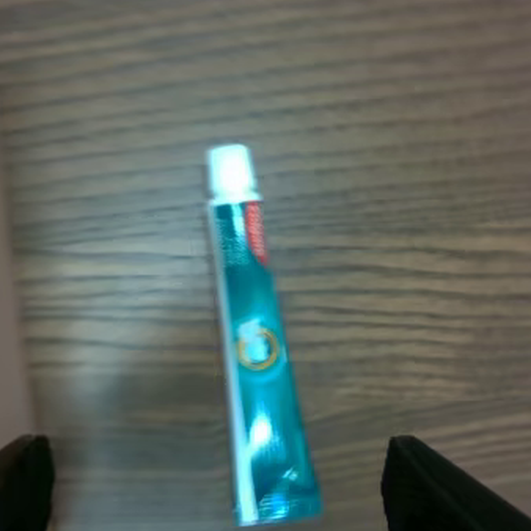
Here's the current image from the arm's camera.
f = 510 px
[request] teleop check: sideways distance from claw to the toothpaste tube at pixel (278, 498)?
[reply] 0.026 m to the right, approximately.
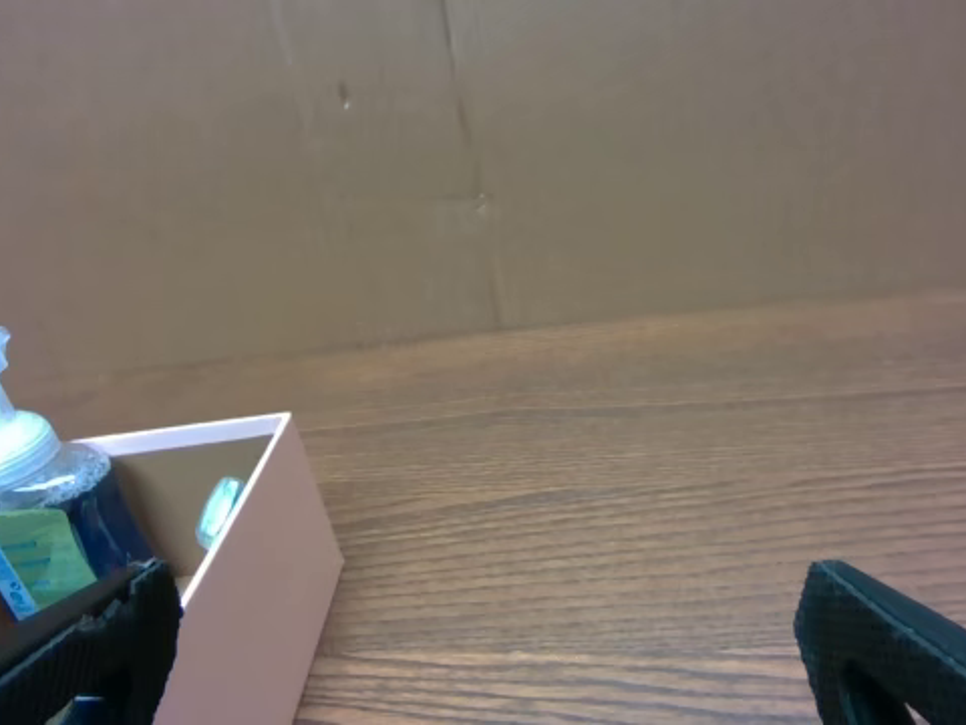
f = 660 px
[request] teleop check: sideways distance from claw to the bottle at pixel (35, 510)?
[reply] 0.217 m to the left, approximately.
